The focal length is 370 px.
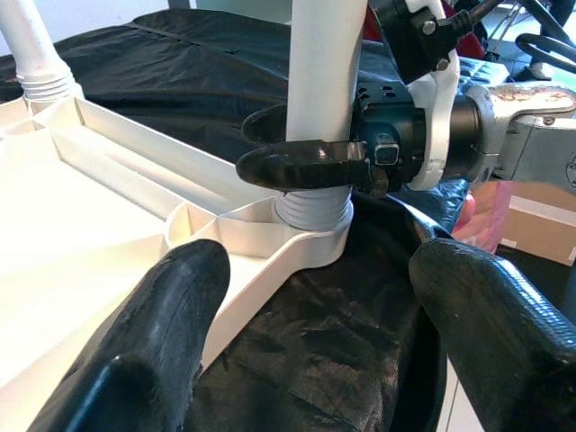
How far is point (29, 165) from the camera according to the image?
31.8cm

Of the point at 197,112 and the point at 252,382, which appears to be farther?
the point at 197,112

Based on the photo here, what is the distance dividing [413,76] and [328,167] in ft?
0.203

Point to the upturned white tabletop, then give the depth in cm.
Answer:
(100, 207), 28.5 cm

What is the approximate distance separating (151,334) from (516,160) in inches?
8.64

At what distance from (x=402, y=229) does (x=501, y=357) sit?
202 millimetres

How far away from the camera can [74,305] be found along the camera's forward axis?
0.218m

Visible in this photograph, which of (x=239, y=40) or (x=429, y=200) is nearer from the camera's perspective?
(x=429, y=200)

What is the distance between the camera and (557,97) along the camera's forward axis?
7.84 inches

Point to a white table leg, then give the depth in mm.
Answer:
[323, 72], 188 mm

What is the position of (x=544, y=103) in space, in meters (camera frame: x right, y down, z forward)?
(0.138, -0.061, 0.198)

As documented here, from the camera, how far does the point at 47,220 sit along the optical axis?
0.275 metres

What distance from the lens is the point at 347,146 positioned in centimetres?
19.8

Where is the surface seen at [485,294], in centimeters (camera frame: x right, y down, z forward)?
(3.8, 1.6, 7.2)

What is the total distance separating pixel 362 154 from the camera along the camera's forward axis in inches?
7.81

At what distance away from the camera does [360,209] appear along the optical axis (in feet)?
0.921

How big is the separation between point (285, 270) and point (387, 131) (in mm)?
107

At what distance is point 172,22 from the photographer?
0.612 metres

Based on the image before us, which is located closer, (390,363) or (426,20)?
(426,20)
